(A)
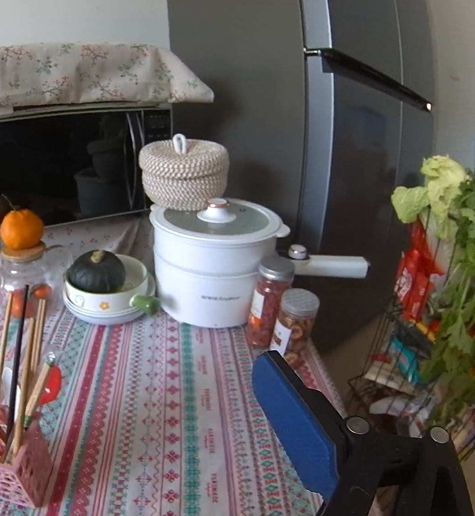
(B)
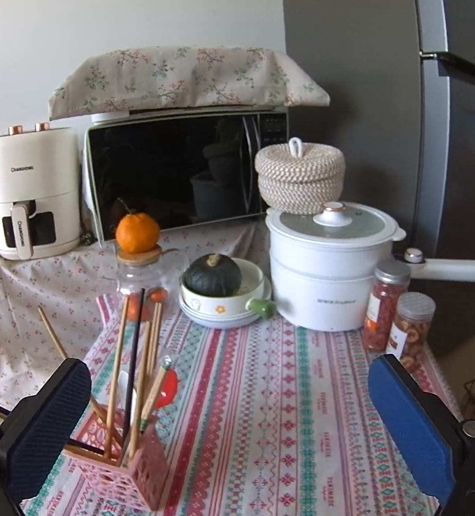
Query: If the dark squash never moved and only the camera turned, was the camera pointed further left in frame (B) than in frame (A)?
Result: Yes.
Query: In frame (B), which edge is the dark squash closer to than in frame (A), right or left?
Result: Right.
